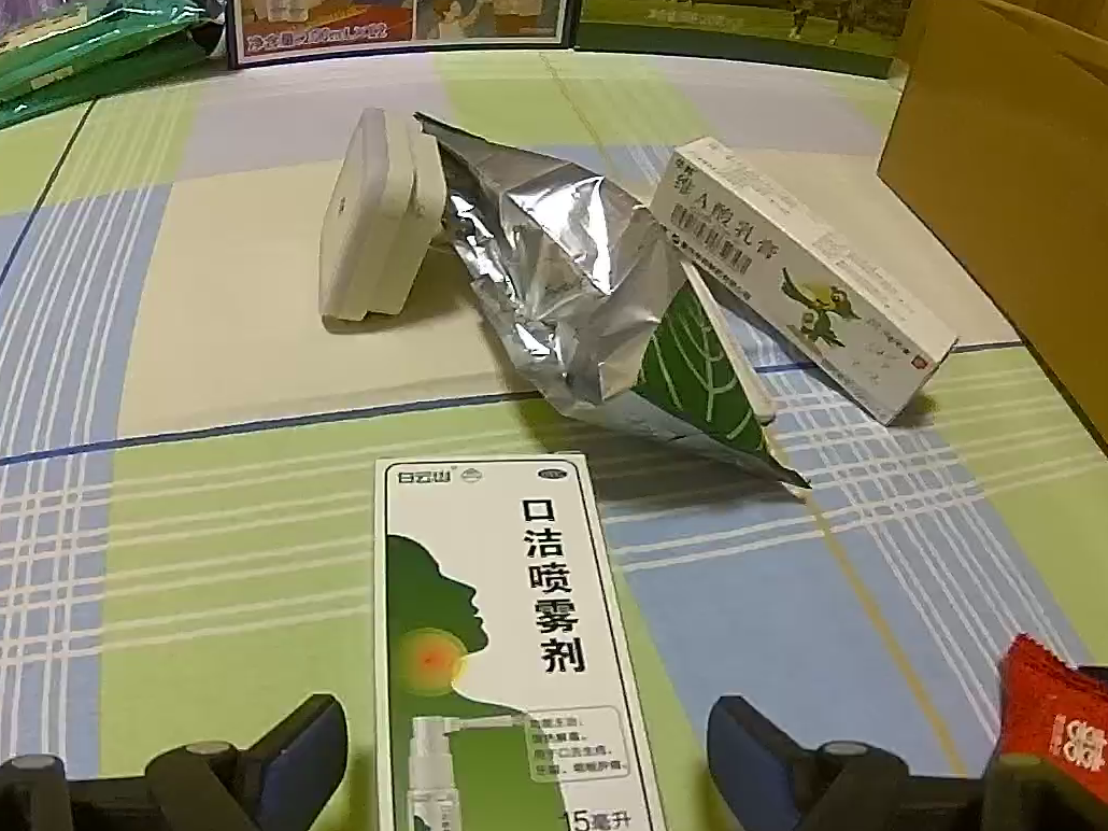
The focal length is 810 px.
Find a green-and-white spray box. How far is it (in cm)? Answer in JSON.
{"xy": [516, 646], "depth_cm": 17.0}
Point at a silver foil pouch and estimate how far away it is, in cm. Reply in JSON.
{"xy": [581, 301], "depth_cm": 23.8}
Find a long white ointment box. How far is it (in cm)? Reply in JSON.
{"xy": [807, 280], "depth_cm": 26.5}
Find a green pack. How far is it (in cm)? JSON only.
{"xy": [65, 54], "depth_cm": 35.6}
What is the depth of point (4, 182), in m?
0.33
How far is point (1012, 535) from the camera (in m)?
0.25
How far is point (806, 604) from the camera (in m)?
0.22
